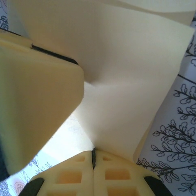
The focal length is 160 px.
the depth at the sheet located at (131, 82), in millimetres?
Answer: Approx. 68 mm.
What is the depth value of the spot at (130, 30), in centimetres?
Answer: Approx. 6.2 cm.
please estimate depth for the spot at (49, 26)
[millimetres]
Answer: Approx. 80 mm.
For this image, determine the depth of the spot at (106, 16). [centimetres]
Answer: Approx. 6.4 cm.
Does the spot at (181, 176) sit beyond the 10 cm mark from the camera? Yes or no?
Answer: No.
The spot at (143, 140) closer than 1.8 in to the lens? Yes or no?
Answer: No.
